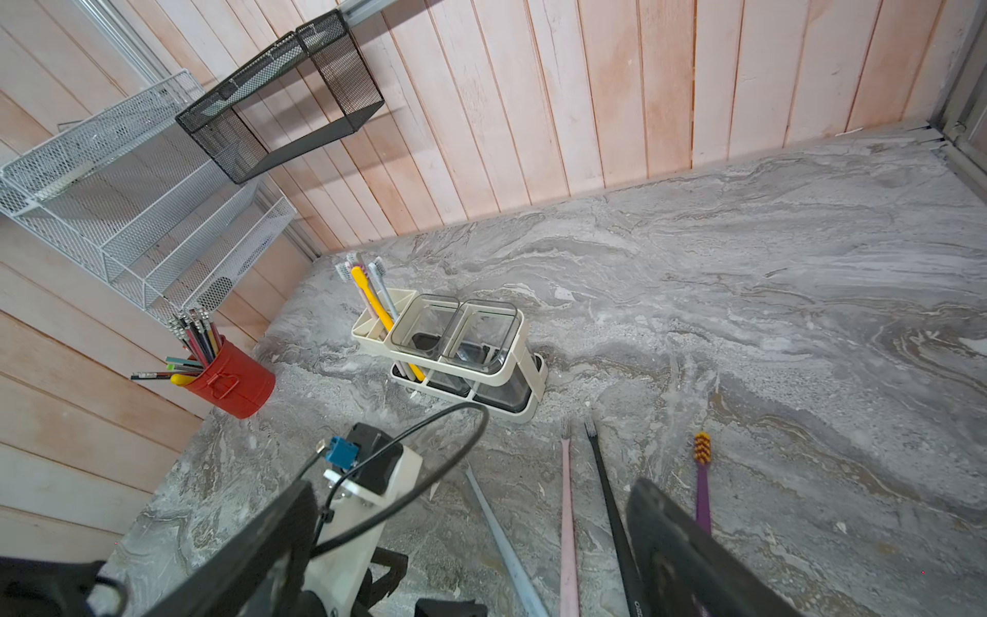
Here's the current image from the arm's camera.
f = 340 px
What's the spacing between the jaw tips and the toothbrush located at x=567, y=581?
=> 280 mm
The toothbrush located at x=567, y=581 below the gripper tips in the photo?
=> yes
